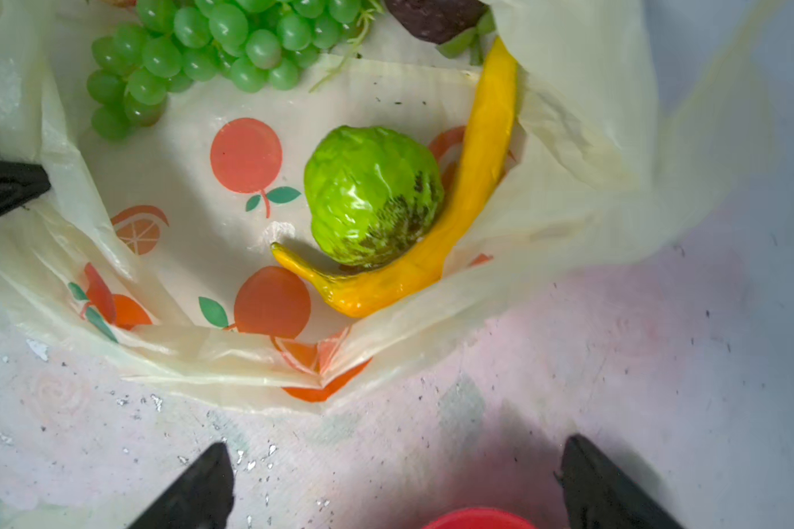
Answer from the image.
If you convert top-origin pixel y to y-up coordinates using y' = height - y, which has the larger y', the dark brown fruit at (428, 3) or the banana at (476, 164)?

the dark brown fruit

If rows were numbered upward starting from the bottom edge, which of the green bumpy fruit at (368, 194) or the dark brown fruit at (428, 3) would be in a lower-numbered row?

the green bumpy fruit

